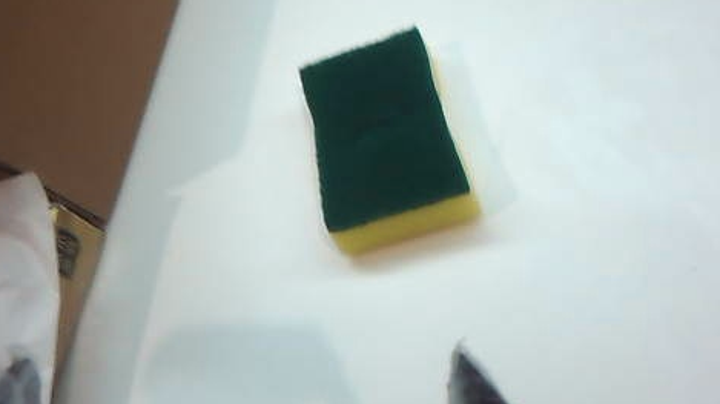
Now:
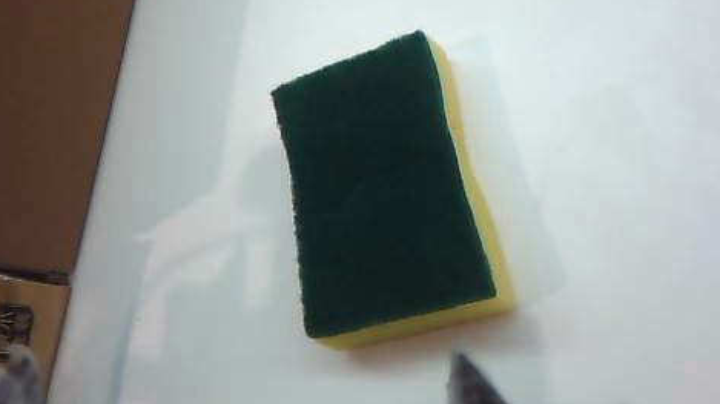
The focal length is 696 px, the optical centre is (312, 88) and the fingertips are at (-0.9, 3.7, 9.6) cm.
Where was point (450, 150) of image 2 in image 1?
[437, 104]
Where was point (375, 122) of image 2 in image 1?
[380, 87]
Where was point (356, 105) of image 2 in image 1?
[366, 76]
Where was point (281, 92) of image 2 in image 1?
[307, 70]
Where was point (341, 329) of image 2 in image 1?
[353, 224]
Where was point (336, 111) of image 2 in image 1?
[351, 81]
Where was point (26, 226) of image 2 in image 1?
[82, 171]
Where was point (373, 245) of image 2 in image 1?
[379, 166]
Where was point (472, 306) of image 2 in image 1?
[452, 204]
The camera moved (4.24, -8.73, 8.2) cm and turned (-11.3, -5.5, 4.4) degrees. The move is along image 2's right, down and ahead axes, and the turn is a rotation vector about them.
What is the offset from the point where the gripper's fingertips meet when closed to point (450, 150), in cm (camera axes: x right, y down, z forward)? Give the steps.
Same point in image 1: (437, 104)
Lens distortion: small
Corrected for the turn = (437, 104) rotated by (11.3, 5.5, -4.4) degrees = (506, -48)
Disparity in y = -48 - 150 = -198 px
Pixels from centre = -48 - 88 = -136 px
Depth = (focal length * move down - pixels from centre * move ahead) / disparity = (696 * (-8.73) - (-136) * 8.2) / (-198) = (-6076.08 - (-1115.2)) / (-198) = -4960.88 / (-198) = 25.1 cm
Right of the camera = (x - centre x) * depth / focal length = (450 - 312) * 25.1 / 696 = 5.0 cm
Down from the camera = (y - centre y) * depth / focal length = (150 - 88) * 25.1 / 696 = 2.2 cm
Offset = (right, down, depth) - fingertips = (5.0, 2.2, 25.1) - (-0.9, 3.7, 9.6) = (5.9, -1.5, 15.5) cm
Would closing now pinch that exact spot? no
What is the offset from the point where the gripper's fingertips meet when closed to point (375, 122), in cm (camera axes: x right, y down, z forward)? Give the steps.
Same point in image 1: (380, 87)
Lens distortion: small
Corrected for the turn = (380, 87) rotated by (11.3, 5.5, -4.4) degrees = (445, -61)
Disparity in y = -61 - 122 = -183 px
Pixels from centre = -61 - 88 = -149 px
Depth = (focal length * move down - pixels from centre * move ahead) / disparity = (696 * (-8.73) - (-149) * 8.2) / (-183) = (-6076.08 - (-1221.8)) / (-183) = -4854.28 / (-183) = 26.5 cm
Right of the camera = (x - centre x) * depth / focal length = (375 - 312) * 26.5 / 696 = 2.4 cm
Down from the camera = (y - centre y) * depth / focal length = (122 - 88) * 26.5 / 696 = 1.3 cm
Offset = (right, down, depth) - fingertips = (2.4, 1.3, 26.5) - (-0.9, 3.7, 9.6) = (3.3, -2.4, 16.9) cm
Would closing now pinch that exact spot? no
